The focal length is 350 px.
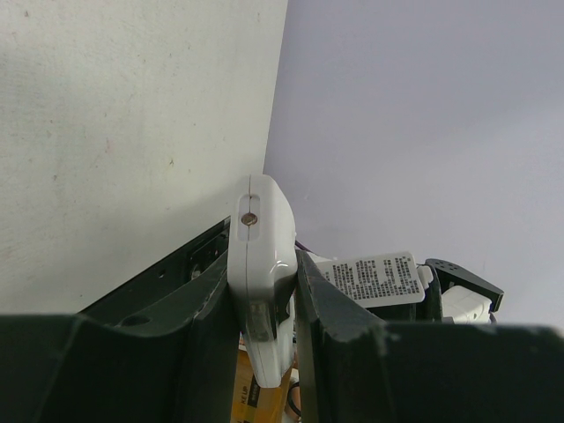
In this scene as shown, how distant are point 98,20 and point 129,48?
0.034 m

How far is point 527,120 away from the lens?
0.683m

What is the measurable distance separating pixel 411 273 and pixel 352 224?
2.160ft

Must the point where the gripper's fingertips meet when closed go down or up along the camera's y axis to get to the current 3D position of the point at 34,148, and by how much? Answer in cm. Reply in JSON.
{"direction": "up", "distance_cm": 5.5}

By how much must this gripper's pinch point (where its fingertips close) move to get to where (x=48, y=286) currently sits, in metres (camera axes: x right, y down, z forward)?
(-0.148, 0.030, 0.077)

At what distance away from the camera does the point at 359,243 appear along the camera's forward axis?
0.805 m

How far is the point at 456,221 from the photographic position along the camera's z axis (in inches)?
29.70

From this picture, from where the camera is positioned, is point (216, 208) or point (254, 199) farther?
point (216, 208)

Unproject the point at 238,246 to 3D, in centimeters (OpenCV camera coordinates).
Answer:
(-1.3, 1.0, 10.8)

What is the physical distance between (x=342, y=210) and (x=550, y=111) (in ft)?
1.479

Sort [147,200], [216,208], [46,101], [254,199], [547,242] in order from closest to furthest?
[254,199], [46,101], [147,200], [216,208], [547,242]

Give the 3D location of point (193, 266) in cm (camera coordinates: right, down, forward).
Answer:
(-11.3, 6.6, 45.0)

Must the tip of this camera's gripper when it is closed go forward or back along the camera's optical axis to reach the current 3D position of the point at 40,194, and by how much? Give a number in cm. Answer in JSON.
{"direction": "forward", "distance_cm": 5.7}

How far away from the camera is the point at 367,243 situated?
80.2 cm

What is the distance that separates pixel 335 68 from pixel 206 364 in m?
0.747

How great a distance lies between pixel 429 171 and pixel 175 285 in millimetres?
576

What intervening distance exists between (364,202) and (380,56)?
1.002ft

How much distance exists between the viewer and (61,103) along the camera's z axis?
0.679 ft

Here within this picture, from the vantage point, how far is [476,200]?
0.737 m

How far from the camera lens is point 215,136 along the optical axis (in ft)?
1.504

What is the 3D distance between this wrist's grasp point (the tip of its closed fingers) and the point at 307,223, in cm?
67.0

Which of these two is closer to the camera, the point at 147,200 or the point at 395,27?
the point at 147,200

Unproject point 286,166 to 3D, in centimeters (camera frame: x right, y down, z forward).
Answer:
(1.5, -11.1, 79.4)

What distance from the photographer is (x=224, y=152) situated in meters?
0.506

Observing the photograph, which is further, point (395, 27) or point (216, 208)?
point (395, 27)

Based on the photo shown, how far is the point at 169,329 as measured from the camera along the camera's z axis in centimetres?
6.5

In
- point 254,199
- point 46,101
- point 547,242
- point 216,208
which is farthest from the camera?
point 547,242
